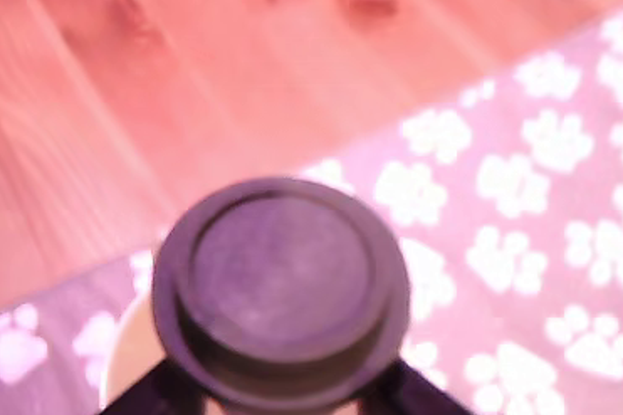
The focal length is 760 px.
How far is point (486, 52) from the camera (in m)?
0.400
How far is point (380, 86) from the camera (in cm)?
37.9
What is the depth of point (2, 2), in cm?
40.0
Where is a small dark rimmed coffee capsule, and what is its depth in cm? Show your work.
Pixel: (281, 284)
Opposite edges: (193, 206), (370, 383)
Size in pixels = sqrt((370 - 193)^2 + (383 - 206)^2) = 250 px
Physical size ≈ 3.4 cm
Distance = focal length * physical size / size in pixels = 760 * 3.4 / 250 = 10.3 cm
